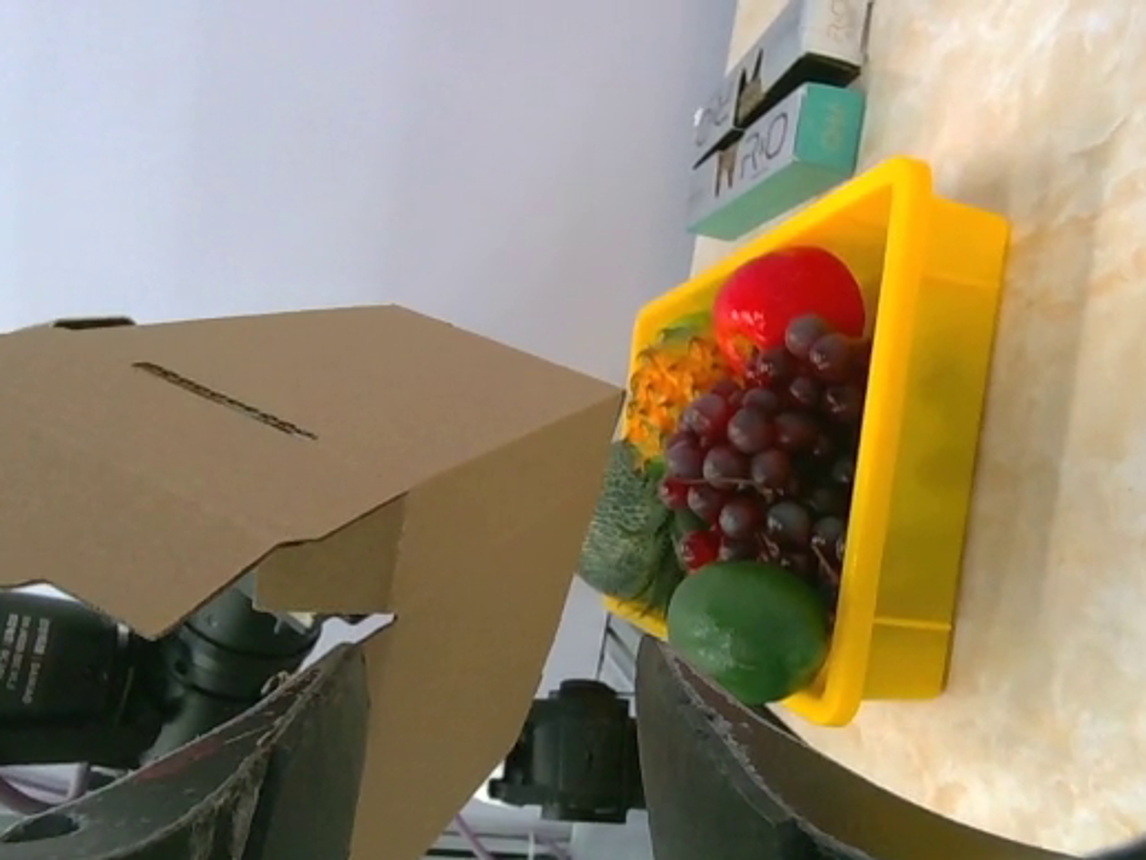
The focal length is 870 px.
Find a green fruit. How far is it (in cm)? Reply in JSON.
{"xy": [748, 624], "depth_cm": 37.2}
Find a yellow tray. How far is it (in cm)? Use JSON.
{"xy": [919, 248], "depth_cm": 35.6}
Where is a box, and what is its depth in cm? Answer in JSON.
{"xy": [797, 153], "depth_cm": 50.8}
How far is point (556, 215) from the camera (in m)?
0.801
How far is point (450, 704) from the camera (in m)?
0.201
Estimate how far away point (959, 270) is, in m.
0.369
